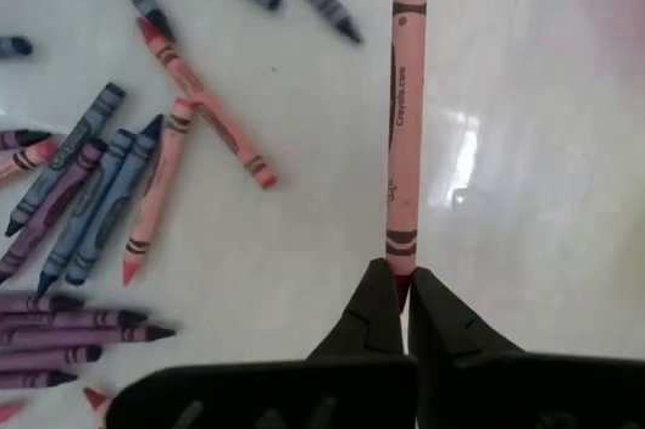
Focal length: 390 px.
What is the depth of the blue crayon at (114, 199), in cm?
19.2
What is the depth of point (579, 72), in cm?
20.1
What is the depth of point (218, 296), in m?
0.203
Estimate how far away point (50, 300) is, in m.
0.194
